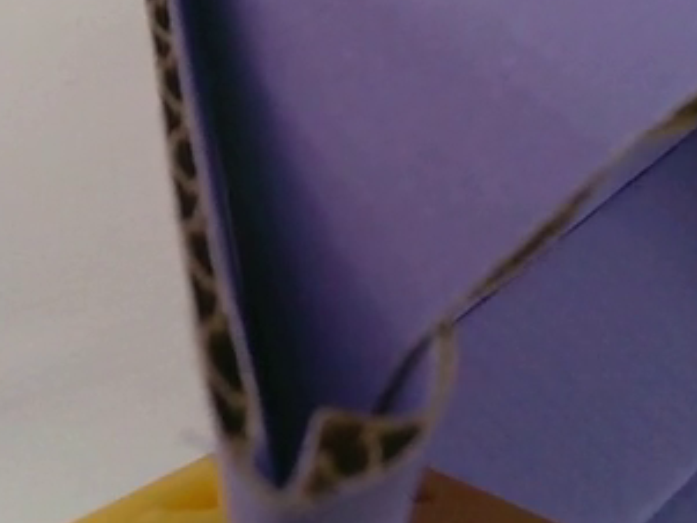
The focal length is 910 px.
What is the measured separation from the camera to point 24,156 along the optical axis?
10.82 inches

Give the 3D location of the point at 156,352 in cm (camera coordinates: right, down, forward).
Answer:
(-5.6, 2.6, 26.5)

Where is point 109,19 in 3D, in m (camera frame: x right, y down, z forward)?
(-0.082, -0.083, 0.302)

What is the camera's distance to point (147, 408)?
0.26 meters

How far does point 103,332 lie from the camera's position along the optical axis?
262 mm

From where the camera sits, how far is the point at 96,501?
24.5cm

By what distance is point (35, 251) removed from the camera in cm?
26.5

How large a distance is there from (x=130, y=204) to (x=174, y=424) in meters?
0.07

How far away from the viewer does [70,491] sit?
0.24 m

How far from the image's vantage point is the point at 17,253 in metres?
0.26

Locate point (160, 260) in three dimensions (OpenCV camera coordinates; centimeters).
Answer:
(-5.7, 0.0, 27.5)

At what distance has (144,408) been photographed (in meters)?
0.26

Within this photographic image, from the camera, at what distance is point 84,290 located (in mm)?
265
